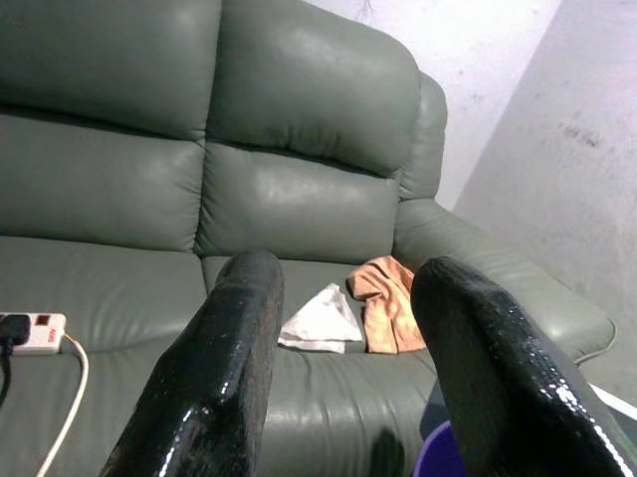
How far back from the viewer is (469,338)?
0.072 m

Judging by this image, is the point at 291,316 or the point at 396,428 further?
the point at 291,316

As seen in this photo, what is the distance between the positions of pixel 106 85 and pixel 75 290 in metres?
0.442

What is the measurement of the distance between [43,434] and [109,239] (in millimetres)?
475

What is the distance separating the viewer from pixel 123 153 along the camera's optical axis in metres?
0.865

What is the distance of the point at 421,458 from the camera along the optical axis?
420mm

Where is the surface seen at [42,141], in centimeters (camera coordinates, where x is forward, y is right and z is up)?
(83.8, -59.2, 20.0)

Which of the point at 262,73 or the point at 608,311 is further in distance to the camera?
the point at 608,311

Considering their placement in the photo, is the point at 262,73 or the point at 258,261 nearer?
the point at 258,261

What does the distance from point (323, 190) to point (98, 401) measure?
664 mm

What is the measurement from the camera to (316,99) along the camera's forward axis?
932 millimetres

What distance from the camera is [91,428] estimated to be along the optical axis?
47.7 centimetres

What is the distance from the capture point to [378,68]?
99.6 cm

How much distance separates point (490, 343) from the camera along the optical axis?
0.212 ft

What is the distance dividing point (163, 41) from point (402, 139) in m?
0.616

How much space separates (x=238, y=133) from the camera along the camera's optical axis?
36.55 inches

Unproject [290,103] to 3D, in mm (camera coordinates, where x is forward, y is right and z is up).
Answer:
(918, -79, 304)

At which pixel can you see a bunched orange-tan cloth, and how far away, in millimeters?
(389,303), 888 millimeters
